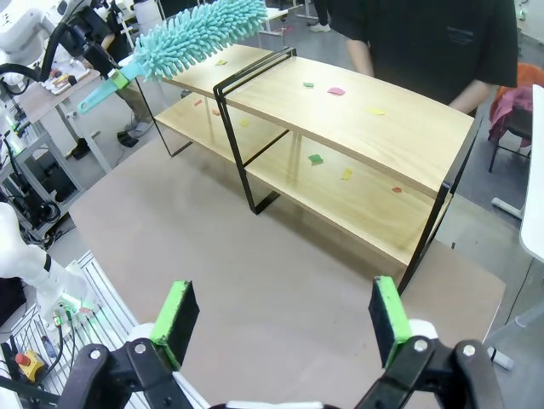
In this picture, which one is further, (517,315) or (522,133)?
(522,133)

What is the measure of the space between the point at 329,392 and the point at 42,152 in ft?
10.779

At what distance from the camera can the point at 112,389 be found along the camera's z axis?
83mm

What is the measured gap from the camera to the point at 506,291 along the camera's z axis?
4.154ft

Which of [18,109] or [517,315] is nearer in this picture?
[517,315]

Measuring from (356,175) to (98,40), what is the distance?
57.5 cm

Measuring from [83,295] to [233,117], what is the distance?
0.724 m

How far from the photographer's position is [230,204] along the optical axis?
0.815 metres

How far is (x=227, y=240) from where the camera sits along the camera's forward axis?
743 mm

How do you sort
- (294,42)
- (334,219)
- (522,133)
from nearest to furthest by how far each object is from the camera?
(334,219) < (522,133) < (294,42)

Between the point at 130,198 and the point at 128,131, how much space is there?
2039 mm

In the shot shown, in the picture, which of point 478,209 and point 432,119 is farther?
point 478,209

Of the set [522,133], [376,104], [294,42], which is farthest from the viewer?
[294,42]

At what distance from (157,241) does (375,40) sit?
0.815 m

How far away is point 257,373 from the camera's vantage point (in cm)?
53.3

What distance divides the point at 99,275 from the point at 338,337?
781 millimetres

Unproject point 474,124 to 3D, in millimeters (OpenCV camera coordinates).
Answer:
(308, -123, 387)

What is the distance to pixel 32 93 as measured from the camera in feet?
6.358

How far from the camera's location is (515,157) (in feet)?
6.108

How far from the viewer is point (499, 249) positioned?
56.42 inches

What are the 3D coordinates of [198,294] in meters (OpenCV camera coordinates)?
(-0.165, 0.202, 0.661)

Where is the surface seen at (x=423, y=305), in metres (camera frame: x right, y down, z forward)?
(0.315, 0.208, 0.562)

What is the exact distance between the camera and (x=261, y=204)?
0.788 meters
